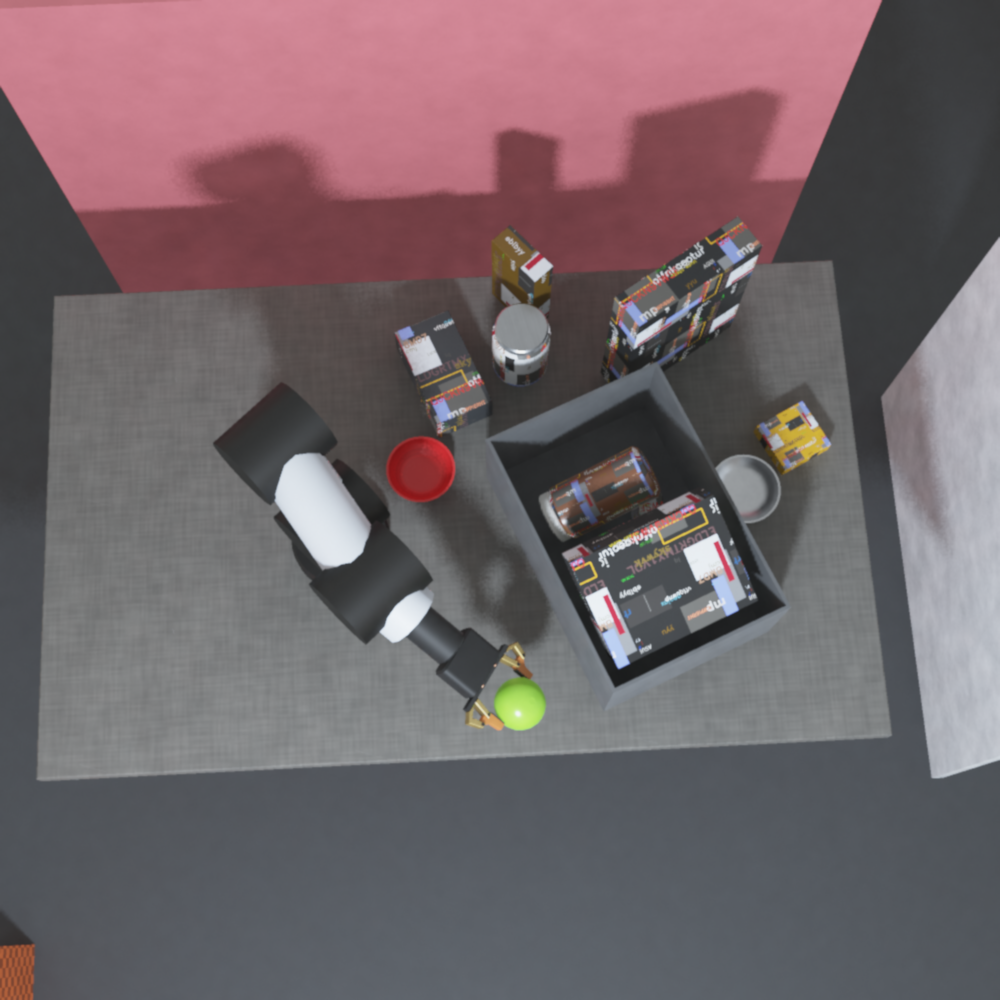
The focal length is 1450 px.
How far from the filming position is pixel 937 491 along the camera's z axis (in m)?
2.540

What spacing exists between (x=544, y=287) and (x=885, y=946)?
1.360 meters

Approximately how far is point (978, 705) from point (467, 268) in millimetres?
1173

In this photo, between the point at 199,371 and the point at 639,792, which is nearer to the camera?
the point at 199,371

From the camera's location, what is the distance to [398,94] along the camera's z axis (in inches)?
82.19

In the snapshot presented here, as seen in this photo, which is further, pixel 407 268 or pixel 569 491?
pixel 407 268

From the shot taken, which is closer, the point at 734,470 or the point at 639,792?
the point at 734,470

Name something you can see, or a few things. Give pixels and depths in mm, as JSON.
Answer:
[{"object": "bowl", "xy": [420, 469], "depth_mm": 2112}]

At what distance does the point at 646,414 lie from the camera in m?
2.137

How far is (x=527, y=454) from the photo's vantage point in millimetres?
2089

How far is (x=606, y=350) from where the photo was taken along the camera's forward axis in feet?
6.779

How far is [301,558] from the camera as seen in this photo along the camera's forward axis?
2.042 metres

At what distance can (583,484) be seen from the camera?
1.963 metres

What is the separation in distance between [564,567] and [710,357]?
1.289 ft

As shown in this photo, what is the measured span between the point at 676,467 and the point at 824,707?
0.400 m

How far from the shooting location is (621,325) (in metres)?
1.941

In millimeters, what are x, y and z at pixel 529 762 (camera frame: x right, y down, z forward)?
(54, 482, 2658)

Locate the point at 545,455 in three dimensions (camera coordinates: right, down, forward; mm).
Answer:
(67, -65, 2119)
